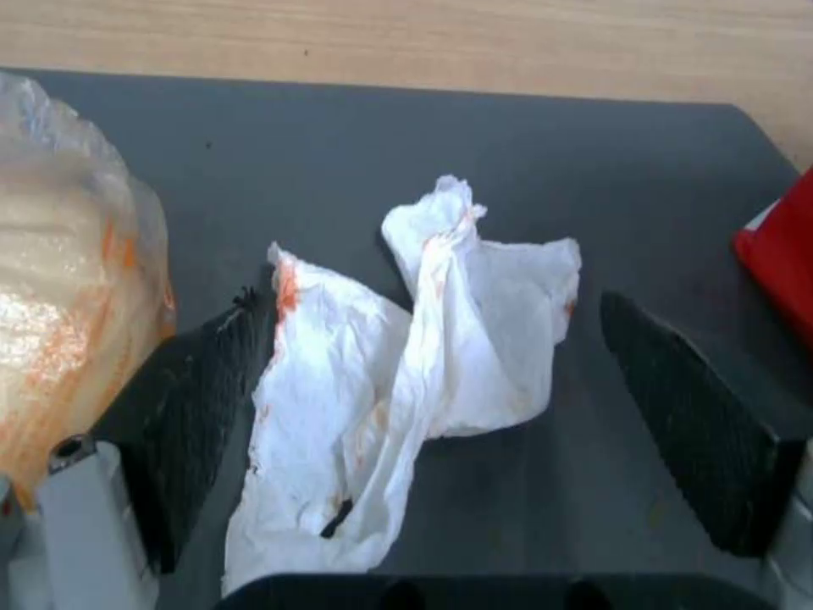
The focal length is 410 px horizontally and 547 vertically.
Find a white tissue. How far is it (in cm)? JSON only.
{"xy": [365, 379], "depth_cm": 12.7}
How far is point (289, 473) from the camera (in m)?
0.113
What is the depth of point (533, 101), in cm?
25.1
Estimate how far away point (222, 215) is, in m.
0.167
